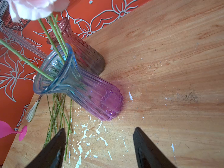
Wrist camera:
In the pointing direction, the distance still to close between the jaws and the brown vase @ (x=84, y=53) is 29.3 cm.
I need to move sideways to line up with the brown vase @ (x=84, y=53), and the move is 5.3 cm left.
